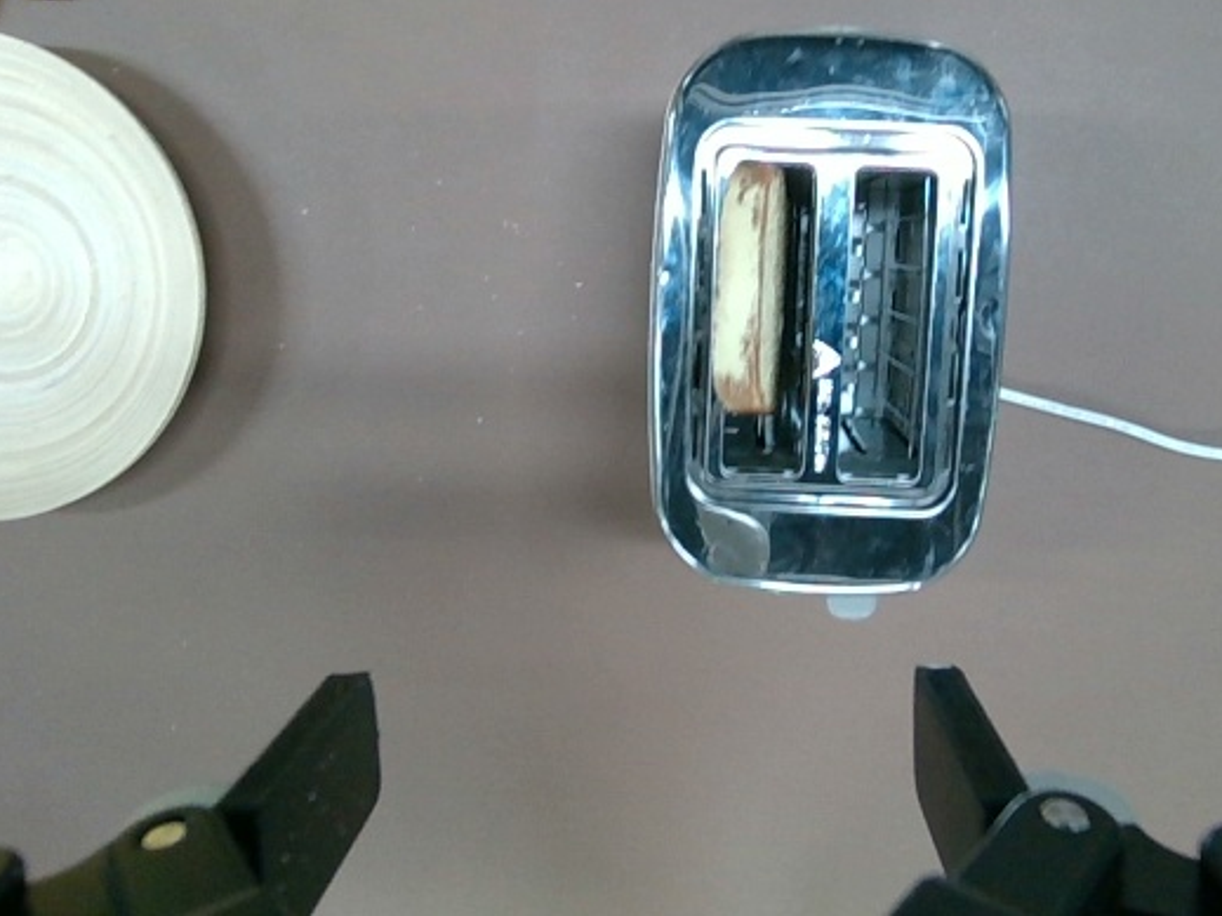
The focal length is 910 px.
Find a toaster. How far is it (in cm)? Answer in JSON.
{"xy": [834, 163], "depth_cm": 38.9}
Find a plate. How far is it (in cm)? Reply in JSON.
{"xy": [76, 267], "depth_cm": 54.7}
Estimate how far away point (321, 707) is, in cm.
13.6
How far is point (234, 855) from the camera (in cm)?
10.3
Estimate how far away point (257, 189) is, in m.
0.579
